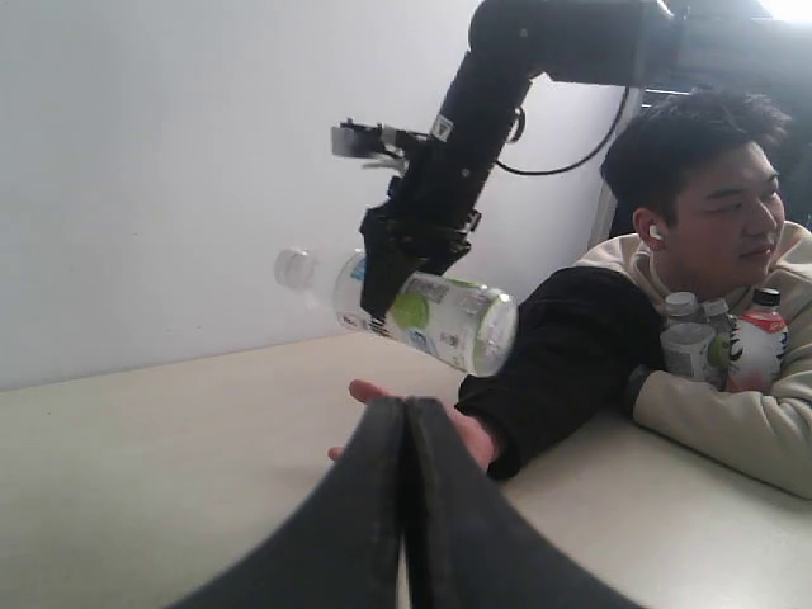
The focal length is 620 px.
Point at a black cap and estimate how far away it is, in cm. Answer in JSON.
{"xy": [765, 297], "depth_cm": 78.2}
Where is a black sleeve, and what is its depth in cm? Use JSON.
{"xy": [588, 324], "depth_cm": 79.5}
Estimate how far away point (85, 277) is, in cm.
69.6
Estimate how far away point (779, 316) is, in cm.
77.0
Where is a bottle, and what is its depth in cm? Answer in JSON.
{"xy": [759, 336], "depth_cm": 76.0}
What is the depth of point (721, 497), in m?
0.669
